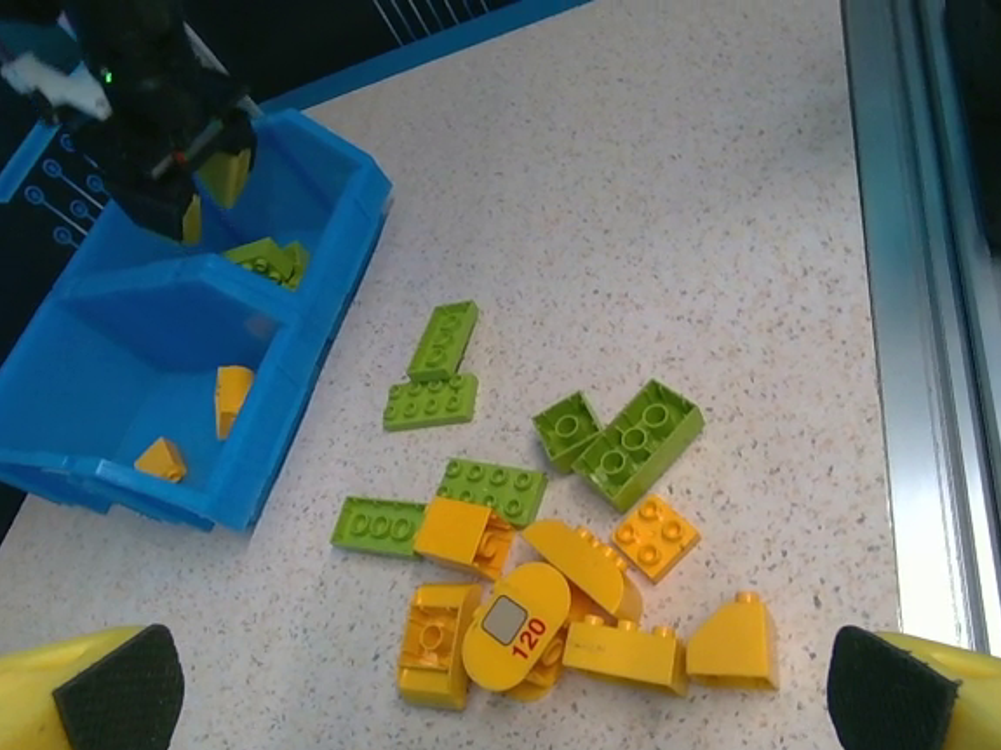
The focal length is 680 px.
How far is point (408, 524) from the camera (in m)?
0.394
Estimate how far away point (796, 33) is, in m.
0.466
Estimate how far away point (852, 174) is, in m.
0.388
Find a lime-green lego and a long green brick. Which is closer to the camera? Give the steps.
Lime-green lego: at (631, 453), depth ~ 34.6 cm
Long green brick: at (376, 526), depth ~ 40.8 cm
Comparison: 34.6 < 40.8
Closer: lime-green lego
